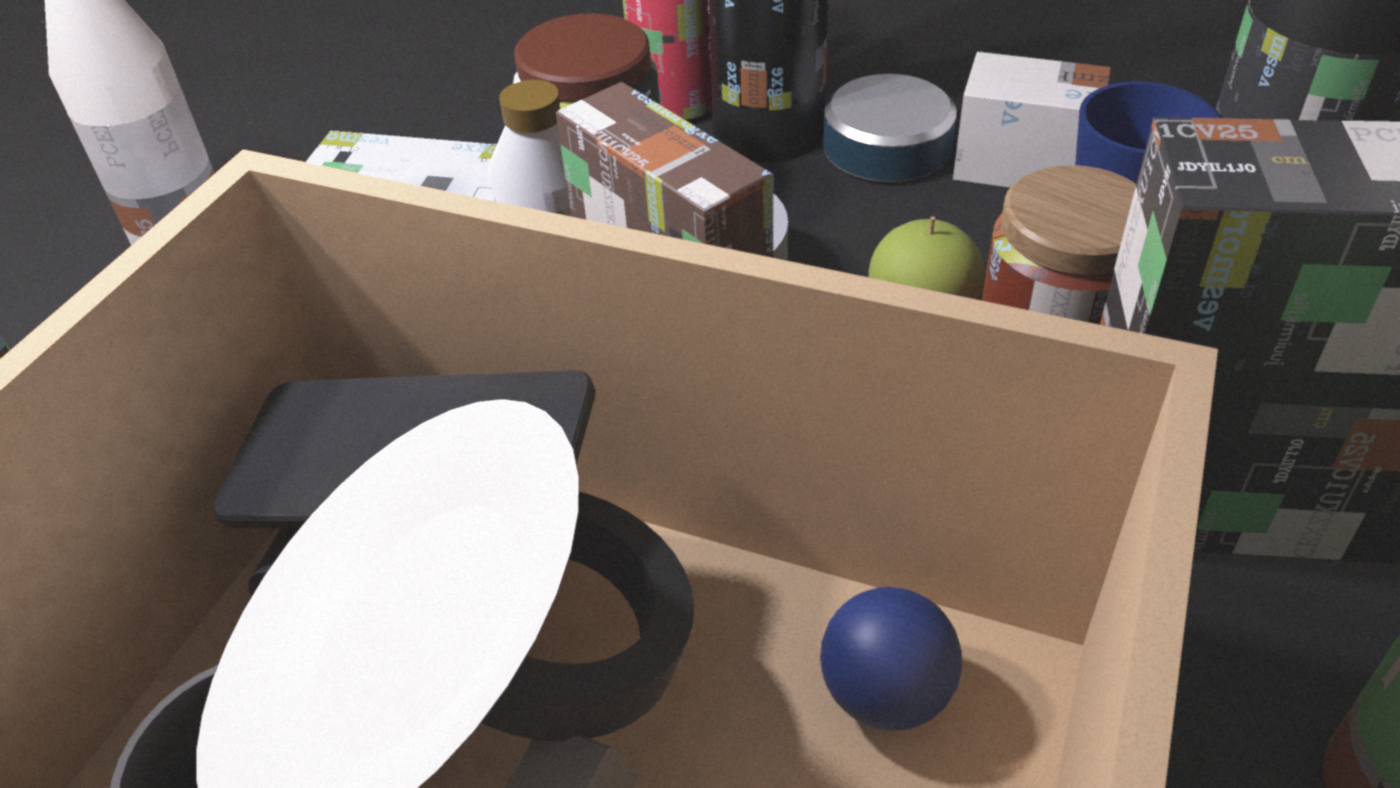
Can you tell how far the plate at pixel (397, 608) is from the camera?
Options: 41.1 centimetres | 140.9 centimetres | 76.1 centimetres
41.1 centimetres
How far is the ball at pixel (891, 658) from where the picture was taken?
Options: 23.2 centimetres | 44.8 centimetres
44.8 centimetres
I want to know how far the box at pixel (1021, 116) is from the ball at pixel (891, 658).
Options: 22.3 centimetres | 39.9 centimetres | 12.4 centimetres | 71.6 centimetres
39.9 centimetres
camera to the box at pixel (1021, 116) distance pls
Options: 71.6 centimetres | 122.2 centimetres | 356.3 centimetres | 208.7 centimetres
71.6 centimetres
